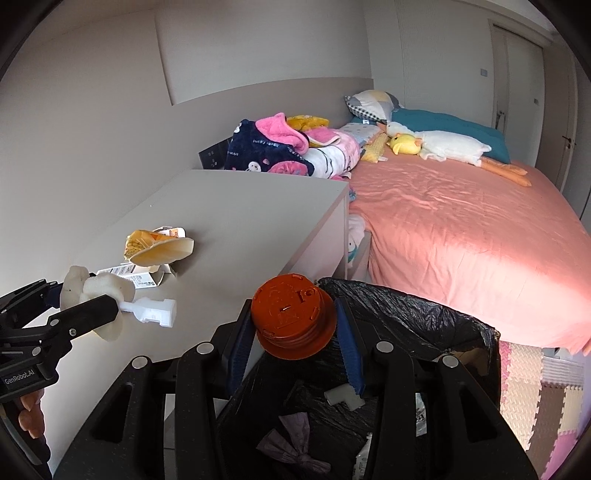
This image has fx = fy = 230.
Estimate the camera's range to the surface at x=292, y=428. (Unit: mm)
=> approximately 329 millimetres
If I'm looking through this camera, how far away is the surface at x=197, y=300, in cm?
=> approximately 24.5 centimetres
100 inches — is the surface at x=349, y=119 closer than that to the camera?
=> yes
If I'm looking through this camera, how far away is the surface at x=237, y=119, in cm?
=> approximately 71.5 centimetres
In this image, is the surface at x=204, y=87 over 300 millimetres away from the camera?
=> yes
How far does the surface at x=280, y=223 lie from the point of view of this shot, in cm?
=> approximately 33.4 centimetres
